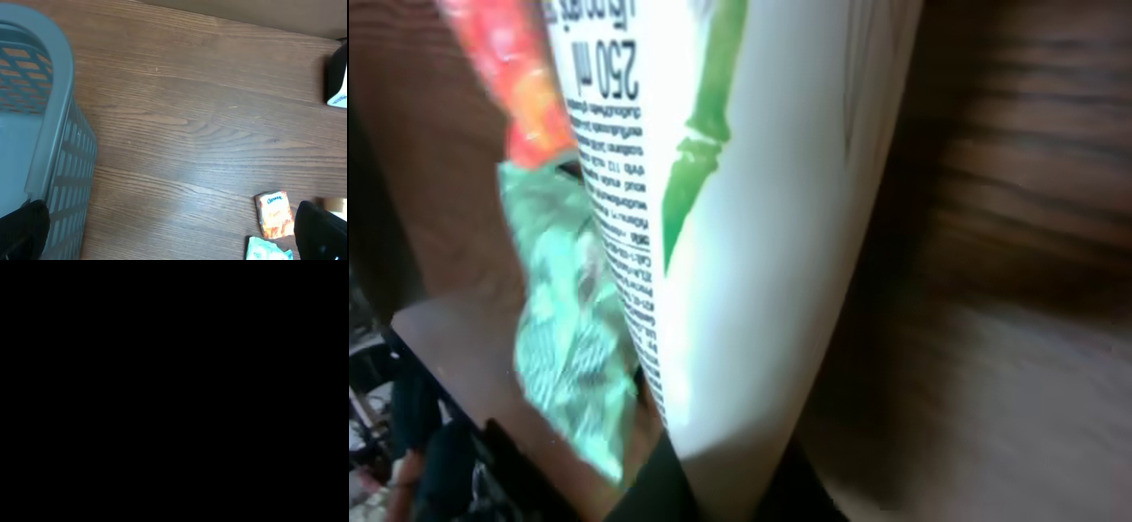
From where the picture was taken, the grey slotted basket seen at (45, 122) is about 17.1 cm away.
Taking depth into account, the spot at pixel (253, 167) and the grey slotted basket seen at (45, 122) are 38.8 cm apart.
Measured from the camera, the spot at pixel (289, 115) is 48.7 cm away.
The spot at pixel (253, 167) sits 45.8 cm from the camera.
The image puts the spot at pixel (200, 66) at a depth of 50.7 cm.
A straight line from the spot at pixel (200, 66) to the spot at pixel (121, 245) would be 38.7 cm long.
